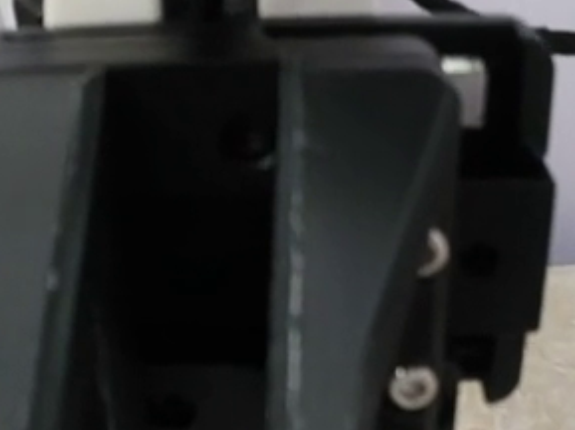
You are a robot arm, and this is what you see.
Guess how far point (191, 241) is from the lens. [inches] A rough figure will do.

Approx. 6 inches.

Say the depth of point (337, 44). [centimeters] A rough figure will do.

Approx. 14 centimeters.

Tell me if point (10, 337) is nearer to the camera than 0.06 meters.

No.

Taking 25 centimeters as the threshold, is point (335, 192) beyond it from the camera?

No.

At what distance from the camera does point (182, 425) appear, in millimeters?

Approx. 150 millimeters.

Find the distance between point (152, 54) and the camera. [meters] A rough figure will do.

Approx. 0.13 meters.

